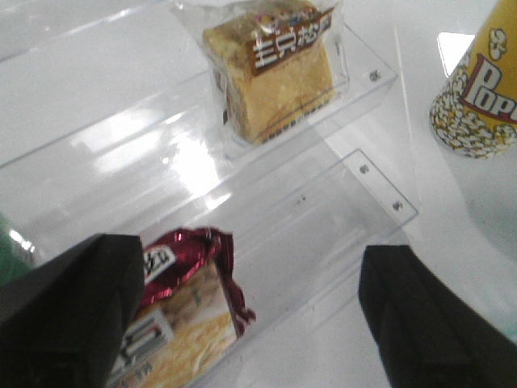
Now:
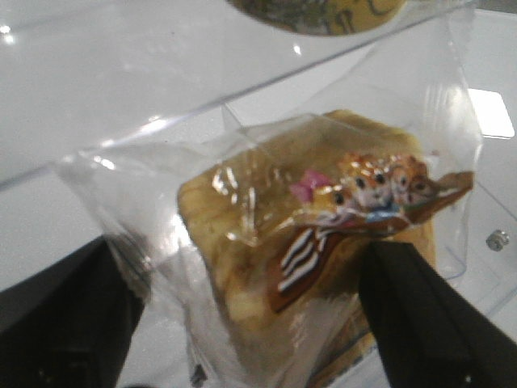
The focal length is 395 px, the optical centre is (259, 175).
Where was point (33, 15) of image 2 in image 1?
out of view
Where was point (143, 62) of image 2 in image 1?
out of view
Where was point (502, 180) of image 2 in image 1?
[422, 72]
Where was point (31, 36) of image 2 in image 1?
out of view
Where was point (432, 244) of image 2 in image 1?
[320, 55]
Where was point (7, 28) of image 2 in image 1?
out of view
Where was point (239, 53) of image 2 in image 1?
out of view
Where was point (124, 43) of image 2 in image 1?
out of view
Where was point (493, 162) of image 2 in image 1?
[417, 61]
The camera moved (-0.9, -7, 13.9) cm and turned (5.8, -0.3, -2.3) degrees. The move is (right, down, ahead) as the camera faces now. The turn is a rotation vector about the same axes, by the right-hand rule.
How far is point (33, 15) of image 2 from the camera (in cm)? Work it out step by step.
Match in image 1: out of view, so can't triangulate
Depth by eye ≈ 39.1 cm
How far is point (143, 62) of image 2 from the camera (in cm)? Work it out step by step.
Match in image 1: out of view, so can't triangulate
Depth by eye ≈ 37.3 cm
